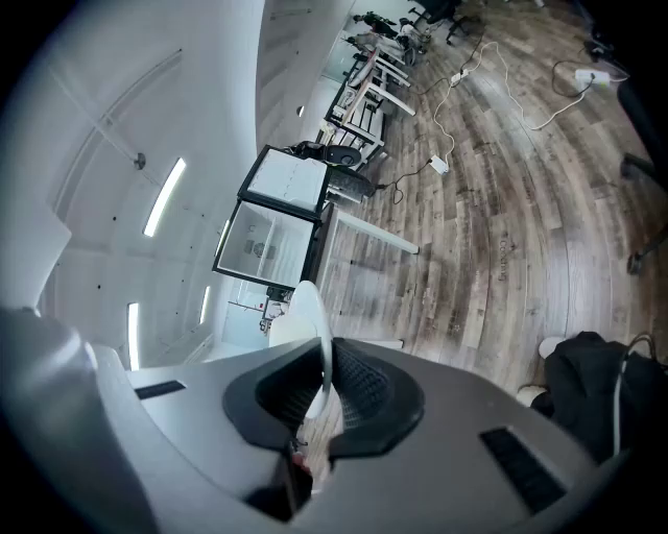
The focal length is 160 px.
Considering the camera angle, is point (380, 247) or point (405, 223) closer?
point (405, 223)

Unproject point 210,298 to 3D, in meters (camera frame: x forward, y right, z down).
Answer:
(4.036, -3.701, 1.052)

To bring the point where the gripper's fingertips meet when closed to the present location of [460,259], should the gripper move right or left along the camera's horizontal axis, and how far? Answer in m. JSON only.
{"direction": "right", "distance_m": 0.774}

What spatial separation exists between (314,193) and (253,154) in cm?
318.6

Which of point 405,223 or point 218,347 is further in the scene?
point 218,347

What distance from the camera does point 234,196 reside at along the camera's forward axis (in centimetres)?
403.4

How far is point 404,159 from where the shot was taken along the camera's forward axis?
152.4 cm

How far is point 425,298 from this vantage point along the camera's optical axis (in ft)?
3.17

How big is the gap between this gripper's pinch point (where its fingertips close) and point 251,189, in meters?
0.87

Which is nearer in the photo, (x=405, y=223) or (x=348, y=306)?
(x=405, y=223)

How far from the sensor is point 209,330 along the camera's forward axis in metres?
3.89

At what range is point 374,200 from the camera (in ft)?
6.58

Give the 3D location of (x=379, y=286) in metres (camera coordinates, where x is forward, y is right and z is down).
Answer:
(1.471, 0.451, 0.212)

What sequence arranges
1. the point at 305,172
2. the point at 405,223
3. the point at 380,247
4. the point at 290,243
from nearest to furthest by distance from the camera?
the point at 305,172 < the point at 290,243 < the point at 405,223 < the point at 380,247

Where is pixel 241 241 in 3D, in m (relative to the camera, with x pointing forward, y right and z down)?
(0.901, -0.566, -0.142)

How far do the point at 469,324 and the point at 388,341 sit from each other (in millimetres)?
505

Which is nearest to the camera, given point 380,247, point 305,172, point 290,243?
point 305,172

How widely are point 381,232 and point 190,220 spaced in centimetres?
442.4

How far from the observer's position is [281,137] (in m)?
3.27

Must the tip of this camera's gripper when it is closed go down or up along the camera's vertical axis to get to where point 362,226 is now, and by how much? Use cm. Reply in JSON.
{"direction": "up", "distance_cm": 28.2}

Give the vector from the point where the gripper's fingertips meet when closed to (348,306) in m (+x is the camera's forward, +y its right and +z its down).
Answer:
(1.844, 0.205, 0.478)

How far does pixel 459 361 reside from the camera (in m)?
0.62

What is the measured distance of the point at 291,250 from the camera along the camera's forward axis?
1031 mm

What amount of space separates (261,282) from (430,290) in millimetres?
1029

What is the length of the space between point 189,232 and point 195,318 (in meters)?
2.53

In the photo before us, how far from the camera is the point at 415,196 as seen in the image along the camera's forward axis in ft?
4.14

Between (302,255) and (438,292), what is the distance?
2.881ft
